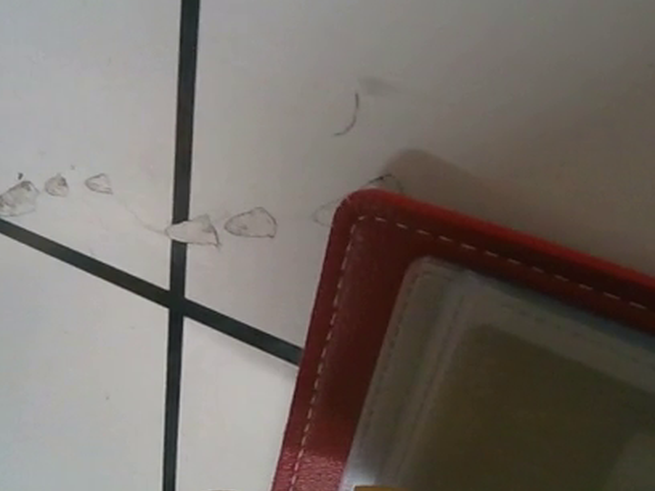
Roughly how far is the spot at (458, 220) from the grey credit card near (572, 443) in the actual scene?
(A) 6.6 cm (B) 4.6 cm (C) 3.1 cm
(C)
What is the depth value of the grey credit card near (572, 443)?
(A) 3.3 cm (B) 2.1 cm (C) 5.1 cm (D) 8.0 cm
(D)
Say the depth of the spot at (458, 220).
(A) 8.5 cm (B) 4.2 cm (C) 6.0 cm (D) 12.0 cm
(A)
Judge whether the spot at (435, 445) lies more than 6.2 cm away from the camera.
(A) No (B) Yes
(B)
Going by depth from the camera, is the spot at (56, 398) the nearer one relative to the spot at (333, 329)?
(A) No (B) Yes
(A)
